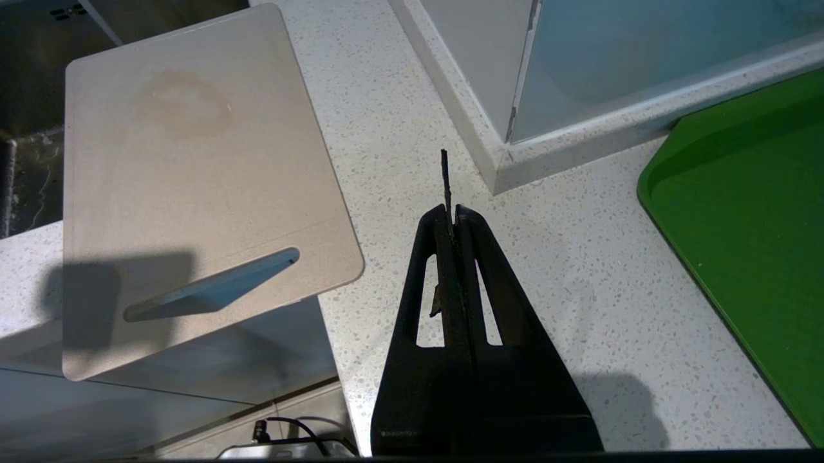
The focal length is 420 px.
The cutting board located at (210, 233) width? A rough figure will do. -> 10 inches
